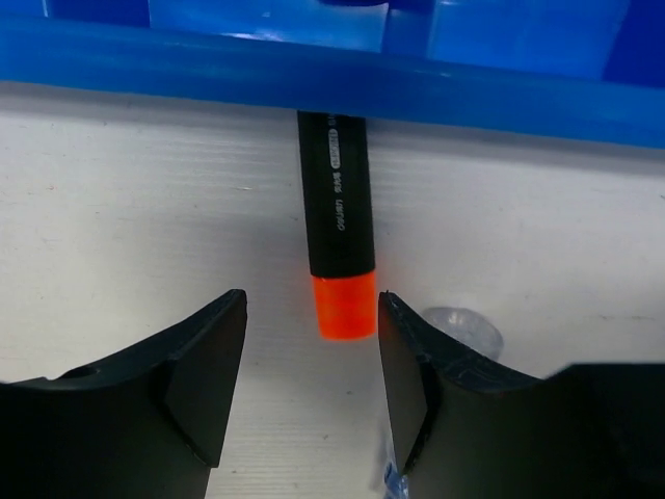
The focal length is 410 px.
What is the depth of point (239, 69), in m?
0.12
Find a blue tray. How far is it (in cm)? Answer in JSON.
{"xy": [562, 64], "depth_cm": 14.7}
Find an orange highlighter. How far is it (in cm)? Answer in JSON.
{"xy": [334, 140], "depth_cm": 14.7}
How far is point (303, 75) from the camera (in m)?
0.12
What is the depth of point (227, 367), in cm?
12.2
